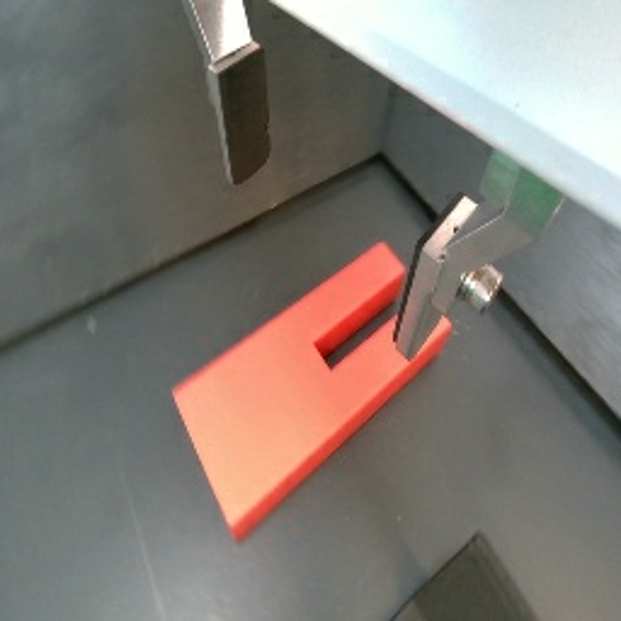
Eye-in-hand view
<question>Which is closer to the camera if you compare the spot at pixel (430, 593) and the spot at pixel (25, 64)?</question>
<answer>spot at pixel (430, 593)</answer>
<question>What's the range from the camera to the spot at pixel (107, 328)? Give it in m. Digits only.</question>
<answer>0.242</answer>
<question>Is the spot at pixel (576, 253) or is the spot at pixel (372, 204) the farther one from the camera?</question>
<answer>spot at pixel (372, 204)</answer>
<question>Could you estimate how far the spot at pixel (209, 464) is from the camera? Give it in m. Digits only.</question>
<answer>0.182</answer>
